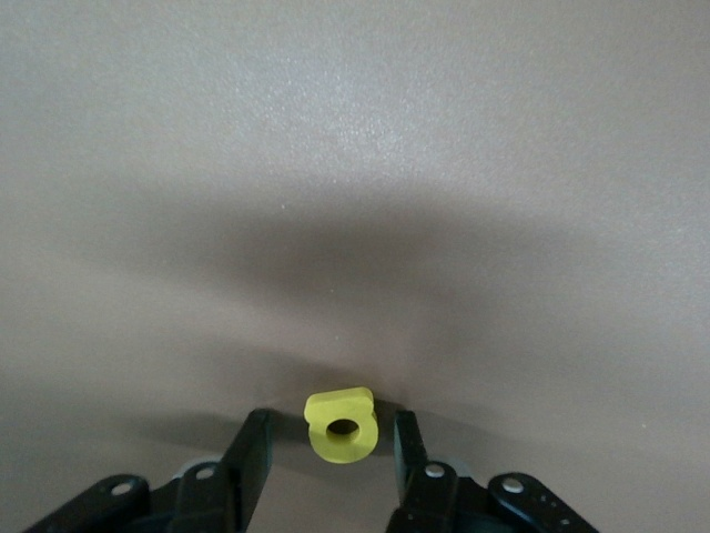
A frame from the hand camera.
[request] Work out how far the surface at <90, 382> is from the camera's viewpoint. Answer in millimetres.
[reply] It's about 155 mm away.
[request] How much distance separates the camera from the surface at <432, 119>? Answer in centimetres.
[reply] I'd estimate 13.8 cm.
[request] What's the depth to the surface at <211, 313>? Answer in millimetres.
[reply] Looks like 150 mm.
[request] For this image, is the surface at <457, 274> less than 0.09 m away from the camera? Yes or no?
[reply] no
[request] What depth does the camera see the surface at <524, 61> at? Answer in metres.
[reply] About 0.135 m.
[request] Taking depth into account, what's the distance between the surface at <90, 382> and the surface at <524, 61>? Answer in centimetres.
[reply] 18.5 cm
